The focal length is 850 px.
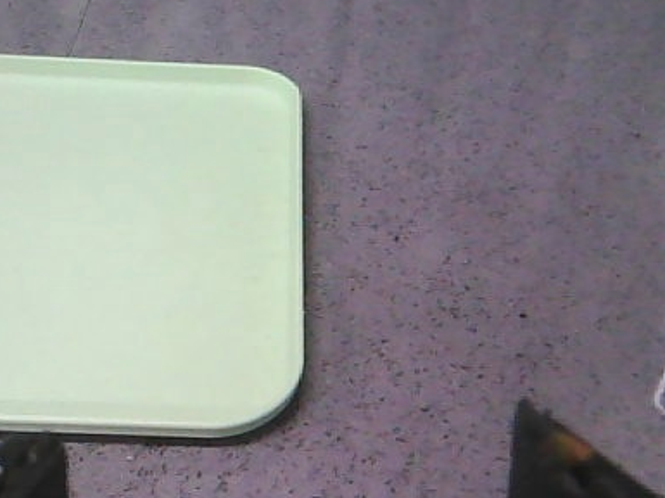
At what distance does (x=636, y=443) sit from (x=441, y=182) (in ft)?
0.546

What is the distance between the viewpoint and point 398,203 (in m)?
0.424

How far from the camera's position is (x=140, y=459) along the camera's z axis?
0.297 metres

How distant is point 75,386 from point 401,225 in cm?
17.2

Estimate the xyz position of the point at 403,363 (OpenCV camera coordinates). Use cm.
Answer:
(2.8, 4.6, 34.2)

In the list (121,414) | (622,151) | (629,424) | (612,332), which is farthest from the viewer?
(622,151)

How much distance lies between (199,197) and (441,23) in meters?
0.250

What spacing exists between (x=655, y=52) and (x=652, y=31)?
0.096 ft

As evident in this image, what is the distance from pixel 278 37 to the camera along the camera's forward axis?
1.799ft

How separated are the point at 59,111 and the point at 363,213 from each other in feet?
0.591

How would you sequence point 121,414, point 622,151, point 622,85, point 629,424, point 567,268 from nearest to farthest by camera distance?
1. point 121,414
2. point 629,424
3. point 567,268
4. point 622,151
5. point 622,85

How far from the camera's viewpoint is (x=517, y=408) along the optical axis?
32.9cm

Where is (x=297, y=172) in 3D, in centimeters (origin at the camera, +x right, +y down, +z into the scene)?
(-1.7, -3.8, 42.2)

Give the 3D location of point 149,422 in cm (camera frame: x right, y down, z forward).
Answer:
(-6.4, 6.1, 29.5)

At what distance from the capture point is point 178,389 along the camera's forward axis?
0.319 m

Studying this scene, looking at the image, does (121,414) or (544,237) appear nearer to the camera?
(121,414)

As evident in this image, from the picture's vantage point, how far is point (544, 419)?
117 mm

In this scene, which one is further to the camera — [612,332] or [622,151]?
[622,151]

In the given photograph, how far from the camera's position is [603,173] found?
0.455 meters

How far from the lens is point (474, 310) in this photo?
0.369m

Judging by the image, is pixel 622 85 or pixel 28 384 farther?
pixel 622 85

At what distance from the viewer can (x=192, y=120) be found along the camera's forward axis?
464mm

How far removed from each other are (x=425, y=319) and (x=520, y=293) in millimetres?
47
